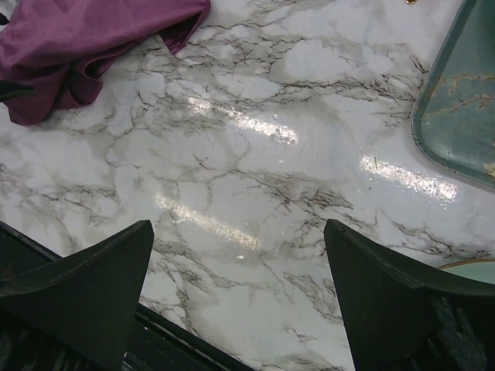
Would you say the cloth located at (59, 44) is left or right of the gripper? Reply in plain English.
Left, that's it.
How far away along the pointing direction is the cloth from the gripper fingertips, in cm? Reply in plain English.
26.3 cm.
